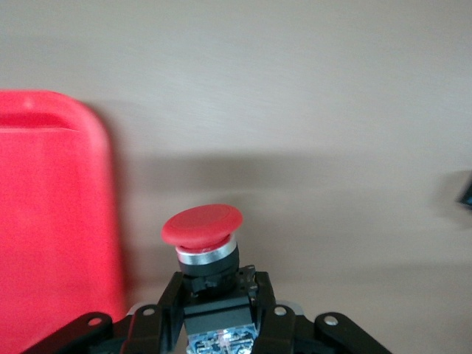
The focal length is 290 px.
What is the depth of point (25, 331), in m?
0.238
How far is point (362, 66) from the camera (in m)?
0.223
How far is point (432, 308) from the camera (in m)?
0.259
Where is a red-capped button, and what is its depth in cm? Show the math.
Location: (199, 228)
Edge pixels: (163, 240), (241, 214)
Apparent size = sqrt((241 - 163)^2 + (240 - 214)^2) = 82 px
Actual size ≈ 3.9 cm
Distance = focal length * actual size / apparent size = 290 * 3.9 / 82 = 13.8 cm
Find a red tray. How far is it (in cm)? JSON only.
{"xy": [61, 273], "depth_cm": 23.2}
